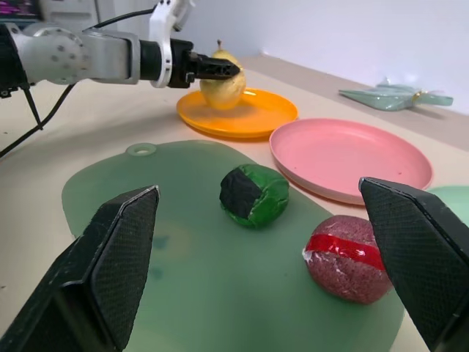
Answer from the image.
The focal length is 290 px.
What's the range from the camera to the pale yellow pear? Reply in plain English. The pale yellow pear is at a depth of 0.429 m.
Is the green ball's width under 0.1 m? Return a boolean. True
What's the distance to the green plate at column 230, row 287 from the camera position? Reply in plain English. Measured from the camera, the green plate at column 230, row 287 is 0.211 m away.
